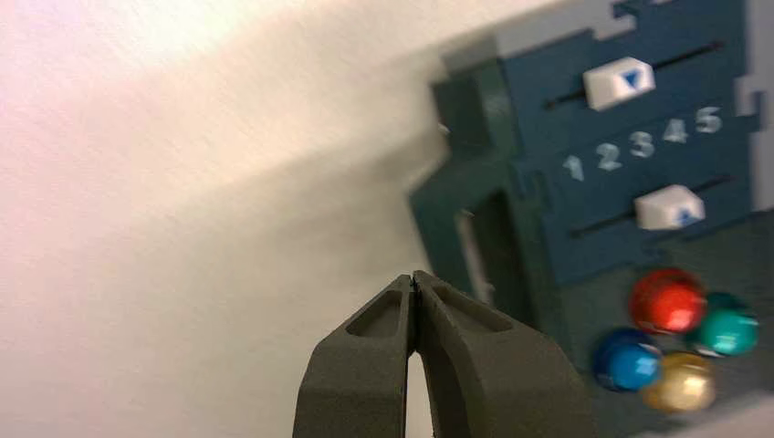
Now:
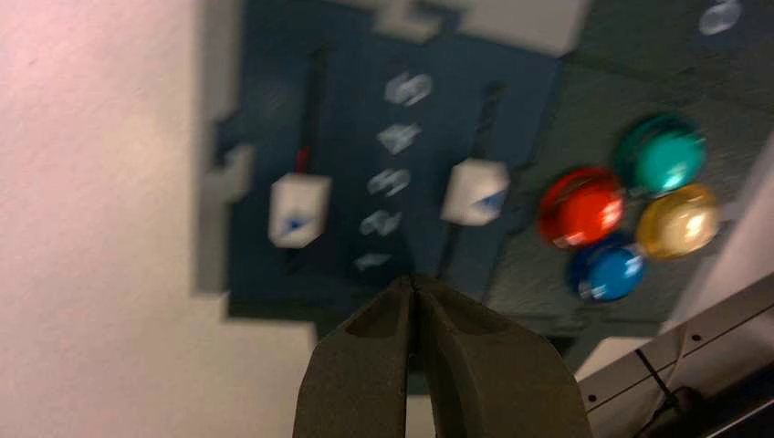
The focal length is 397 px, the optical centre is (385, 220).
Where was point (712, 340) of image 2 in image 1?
out of view
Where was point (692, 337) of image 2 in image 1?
out of view
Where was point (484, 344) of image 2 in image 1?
on the gripper
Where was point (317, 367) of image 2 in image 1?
on the gripper
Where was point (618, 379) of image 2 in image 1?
out of view
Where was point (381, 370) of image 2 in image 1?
on the gripper
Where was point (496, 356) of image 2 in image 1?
on the gripper
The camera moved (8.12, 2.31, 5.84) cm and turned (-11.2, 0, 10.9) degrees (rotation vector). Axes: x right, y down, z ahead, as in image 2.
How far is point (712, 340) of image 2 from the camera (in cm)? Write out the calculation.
Match in image 1: out of view, so can't triangulate
Estimated depth ≈ 46.9 cm
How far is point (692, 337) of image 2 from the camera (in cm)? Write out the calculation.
Match in image 1: out of view, so can't triangulate
Estimated depth ≈ 47.1 cm
